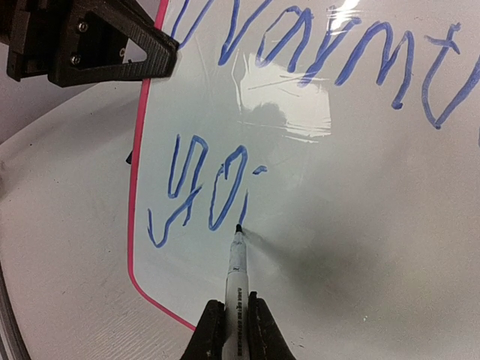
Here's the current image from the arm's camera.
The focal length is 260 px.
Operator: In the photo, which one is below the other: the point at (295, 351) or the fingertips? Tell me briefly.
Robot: In the photo, the point at (295, 351) is below the fingertips.
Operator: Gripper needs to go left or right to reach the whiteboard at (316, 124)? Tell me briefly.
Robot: Right, as far as I can tell.
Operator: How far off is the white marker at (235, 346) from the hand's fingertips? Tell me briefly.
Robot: My estimate: 0.9 inches.
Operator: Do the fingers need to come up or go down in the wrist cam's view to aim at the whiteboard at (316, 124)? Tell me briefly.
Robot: Up.
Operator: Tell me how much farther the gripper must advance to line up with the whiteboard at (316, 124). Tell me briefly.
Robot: Around 1.9 inches to go.
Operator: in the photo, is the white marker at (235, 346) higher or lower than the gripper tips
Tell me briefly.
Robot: In the photo, the white marker at (235, 346) appears lower than the gripper tips.
